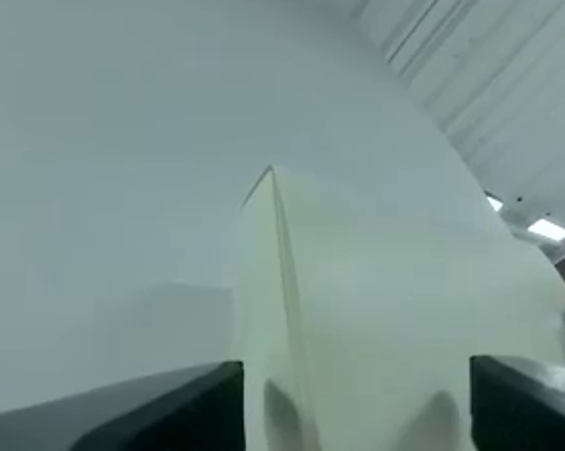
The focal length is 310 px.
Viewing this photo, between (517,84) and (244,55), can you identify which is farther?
(517,84)

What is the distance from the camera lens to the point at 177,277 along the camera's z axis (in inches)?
7.74

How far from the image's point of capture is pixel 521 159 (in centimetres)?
212.8

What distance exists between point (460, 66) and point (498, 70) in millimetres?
312

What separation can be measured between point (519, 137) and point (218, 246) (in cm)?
266.3

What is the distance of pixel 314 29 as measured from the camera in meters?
0.728

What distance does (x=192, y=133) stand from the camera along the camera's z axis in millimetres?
283

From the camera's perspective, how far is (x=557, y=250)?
134.45 inches

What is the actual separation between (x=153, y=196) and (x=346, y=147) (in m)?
0.266

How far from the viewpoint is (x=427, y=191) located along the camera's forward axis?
435 millimetres

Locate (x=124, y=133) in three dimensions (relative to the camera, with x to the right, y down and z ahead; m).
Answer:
(-0.134, -0.075, 0.247)

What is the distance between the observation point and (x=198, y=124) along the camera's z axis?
0.967ft

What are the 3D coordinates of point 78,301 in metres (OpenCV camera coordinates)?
(-0.114, 0.042, 0.161)

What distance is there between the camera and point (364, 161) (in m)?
0.399

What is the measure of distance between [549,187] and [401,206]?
11.542ft

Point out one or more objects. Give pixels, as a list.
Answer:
- flat cream board (348, 350)

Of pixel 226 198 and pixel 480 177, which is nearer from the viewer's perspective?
pixel 226 198
